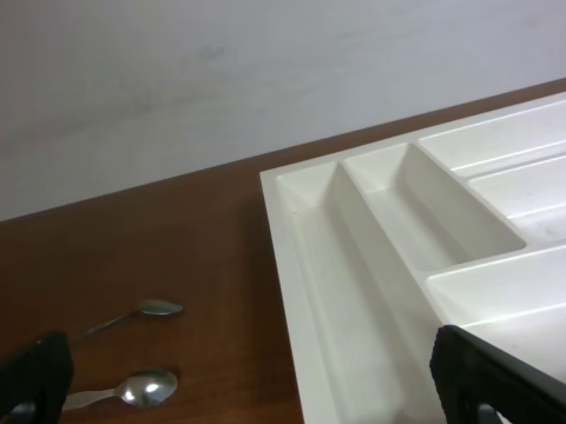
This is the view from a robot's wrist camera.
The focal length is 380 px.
I want to add a text label beside the spoon near <150, 386> on its side facing the gripper. Should it go to the right or left of the spoon near <150, 386>? Answer: right
Sweeping sideways from the photo's centre, which direction gets you to the edge without ever passing the spoon near <150, 386>, left or right? Answer: right
